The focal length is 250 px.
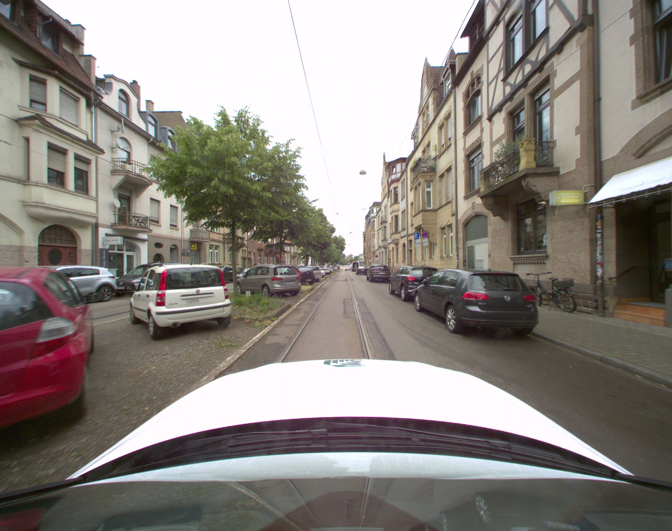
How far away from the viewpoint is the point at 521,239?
9834 mm

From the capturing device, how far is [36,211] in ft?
39.3

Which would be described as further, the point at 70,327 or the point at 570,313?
the point at 570,313

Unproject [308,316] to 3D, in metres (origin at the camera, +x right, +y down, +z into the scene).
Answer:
(-0.96, 1.55, 7.43)

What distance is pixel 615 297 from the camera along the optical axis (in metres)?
6.34

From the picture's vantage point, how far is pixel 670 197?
585 cm

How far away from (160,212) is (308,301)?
17.9 meters

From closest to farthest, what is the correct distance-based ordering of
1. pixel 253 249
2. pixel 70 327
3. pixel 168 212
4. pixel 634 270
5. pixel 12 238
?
pixel 70 327 < pixel 634 270 < pixel 12 238 < pixel 168 212 < pixel 253 249

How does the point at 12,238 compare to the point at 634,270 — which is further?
the point at 12,238

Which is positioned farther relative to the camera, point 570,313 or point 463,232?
point 463,232

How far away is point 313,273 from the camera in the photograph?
19.8 meters

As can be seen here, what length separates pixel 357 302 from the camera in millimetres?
10287

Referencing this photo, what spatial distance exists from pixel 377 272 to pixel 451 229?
24.7 feet

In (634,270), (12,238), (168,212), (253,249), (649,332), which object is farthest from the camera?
(253,249)

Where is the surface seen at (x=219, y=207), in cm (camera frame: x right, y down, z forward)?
(-442, -204, 914)

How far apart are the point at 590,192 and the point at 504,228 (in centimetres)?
356

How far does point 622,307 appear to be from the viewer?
6.28 m

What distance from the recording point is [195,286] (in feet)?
17.7

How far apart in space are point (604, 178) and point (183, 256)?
24.5 metres

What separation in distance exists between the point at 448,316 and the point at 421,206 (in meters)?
14.1

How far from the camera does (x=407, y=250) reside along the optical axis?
1058 inches

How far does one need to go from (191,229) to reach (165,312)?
22.8 metres

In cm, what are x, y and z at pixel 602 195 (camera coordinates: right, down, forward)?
(630, -162, 604)
